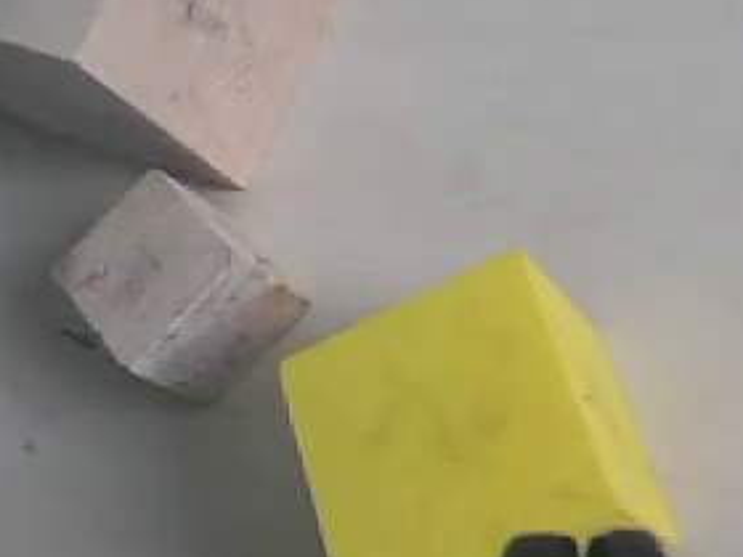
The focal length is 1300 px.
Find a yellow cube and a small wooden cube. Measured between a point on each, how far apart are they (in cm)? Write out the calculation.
Yellow cube: at (460, 423), depth ≈ 26.3 cm
Small wooden cube: at (184, 303), depth ≈ 32.1 cm
Offset in the image plane ≈ 7.6 cm
Depth offset = 32.1 - 26.3 = 5.8 cm
Straight-line distance = √(offset in the image plane² + depth offset²) = √(7.6² + 5.8²) = 9.6 cm
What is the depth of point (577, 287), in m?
0.34
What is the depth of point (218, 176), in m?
0.37
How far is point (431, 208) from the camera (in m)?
0.36
